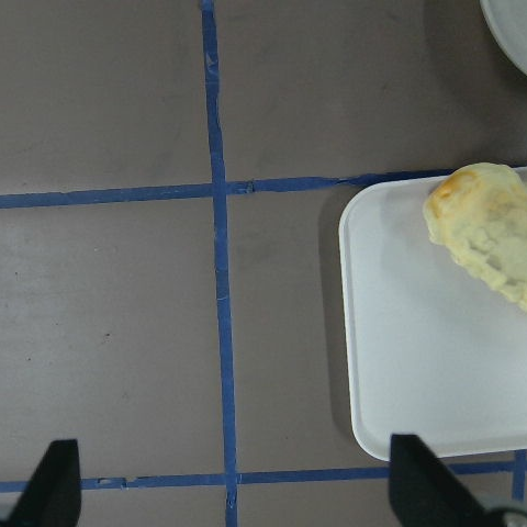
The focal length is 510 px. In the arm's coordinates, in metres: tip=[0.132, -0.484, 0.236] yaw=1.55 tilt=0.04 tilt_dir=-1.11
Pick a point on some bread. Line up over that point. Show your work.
Bread: pixel (484, 214)
Where the gripper would land: (220, 304)
Offset right in the picture ≈ 0.176 m
Offset up in the picture ≈ 0.069 m
Picture right, in the arm's axes = (cos(yaw), sin(yaw)) = (cos(1.55), sin(1.55)) = (0.021, 1.000)
Picture up, in the arm's axes = (-sin(yaw), cos(yaw)) = (-1.000, 0.021)
Move = offset right * picture right + offset up * picture up = 0.176 * (0.021, 1.000) + 0.069 * (-1.000, 0.021) = (-0.065, 0.177) m
Target = tip + move = (0.132, -0.484) + (-0.065, 0.177) = (0.067, -0.307) m
Length of the move = sqrt((-0.065)^2 + 0.177^2) = 0.189 m
Lined up before the move (within 0.02 m)? 0.189 >= 0.02, so no
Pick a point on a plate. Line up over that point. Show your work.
Plate: pixel (446, 356)
Where the gripper would land: (220, 304)
Offset right in the picture ≈ 0.178 m
Offset up in the picture ≈ -0.043 m
Picture right, in the arm's axes = (cos(yaw), sin(yaw)) = (cos(1.55), sin(1.55)) = (0.021, 1.000)
Picture up, in the arm's axes = (-sin(yaw), cos(yaw)) = (-1.000, 0.021)
Move = offset right * picture right + offset up * picture up = 0.178 * (0.021, 1.000) + (-0.043) * (-1.000, 0.021) = (0.047, 0.177) m
Target = tip + move = (0.132, -0.484) + (0.047, 0.177) = (0.179, -0.307) m
Length of the move = sqrt(0.047^2 + 0.177^2) = 0.183 m
Lined up before the move (within 0.02 m)? 0.183 >= 0.02, so no
